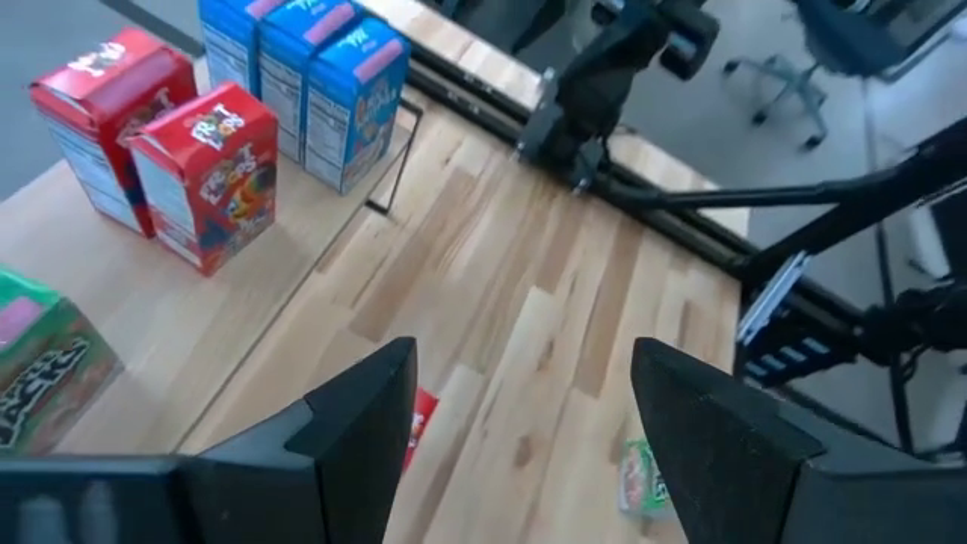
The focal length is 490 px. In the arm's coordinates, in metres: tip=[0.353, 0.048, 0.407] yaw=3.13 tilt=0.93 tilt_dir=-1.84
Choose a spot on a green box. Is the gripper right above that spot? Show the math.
Green box: pixel (37, 370)
Spot straight below the gripper: (355, 517)
Offset right in the picture: about -0.177 m
Offset up in the picture: about 0.041 m
Picture right, in the arm's axes = (cos(yaw), sin(yaw)) = (cos(3.13), sin(3.13)) = (-1.000, 0.012)
Picture up, in the arm's axes = (-sin(yaw), cos(yaw)) = (-0.012, -1.000)
Move = offset right * picture right + offset up * picture up = -0.177 * (-1.000, 0.012) + 0.041 * (-0.012, -1.000) = (0.177, -0.043) m
Goal = tip + move = (0.353, 0.048) + (0.177, -0.043) = (0.530, 0.005) m
Length of the move = sqrt(0.177^2 + (-0.043)^2) = 0.182 m
Lined up (within 0.02 m)? 0.182 >= 0.02, so no
